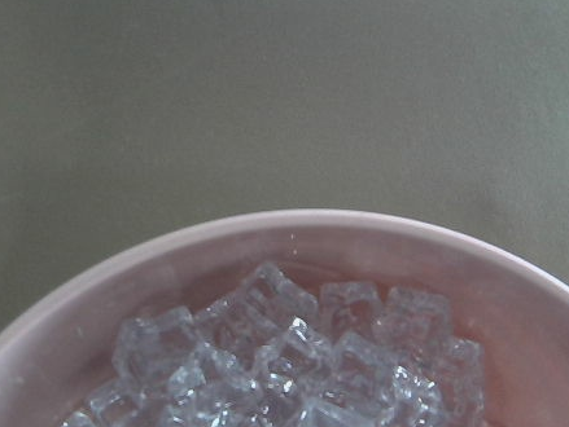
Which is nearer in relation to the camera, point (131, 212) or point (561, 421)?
point (561, 421)

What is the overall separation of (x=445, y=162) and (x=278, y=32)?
8.2 centimetres

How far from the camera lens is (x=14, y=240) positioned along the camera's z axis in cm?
22.5

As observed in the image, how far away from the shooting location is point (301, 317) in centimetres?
19.2

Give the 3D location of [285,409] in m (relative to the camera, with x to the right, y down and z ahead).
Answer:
(0.000, 0.061, 0.187)

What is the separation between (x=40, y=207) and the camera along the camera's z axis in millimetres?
225

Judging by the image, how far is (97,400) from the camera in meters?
0.19

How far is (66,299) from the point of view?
0.442 ft

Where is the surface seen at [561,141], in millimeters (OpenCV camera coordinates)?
(108, -28, 238)

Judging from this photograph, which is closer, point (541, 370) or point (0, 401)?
point (0, 401)

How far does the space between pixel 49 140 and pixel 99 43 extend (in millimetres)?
42

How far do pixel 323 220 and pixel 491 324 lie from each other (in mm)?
74

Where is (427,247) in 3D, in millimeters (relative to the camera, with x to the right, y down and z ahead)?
(34, 8, 145)

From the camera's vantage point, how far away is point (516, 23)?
9.27 inches

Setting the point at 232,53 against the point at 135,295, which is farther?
the point at 232,53

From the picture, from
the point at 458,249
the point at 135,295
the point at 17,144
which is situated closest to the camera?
the point at 458,249

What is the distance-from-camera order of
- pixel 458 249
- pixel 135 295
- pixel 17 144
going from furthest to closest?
pixel 17 144 > pixel 135 295 > pixel 458 249

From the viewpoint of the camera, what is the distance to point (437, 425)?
0.639 ft

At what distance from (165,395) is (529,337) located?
0.11 metres

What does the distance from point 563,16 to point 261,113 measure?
0.406 ft

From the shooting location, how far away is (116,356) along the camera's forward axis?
188mm

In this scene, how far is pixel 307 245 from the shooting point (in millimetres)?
160
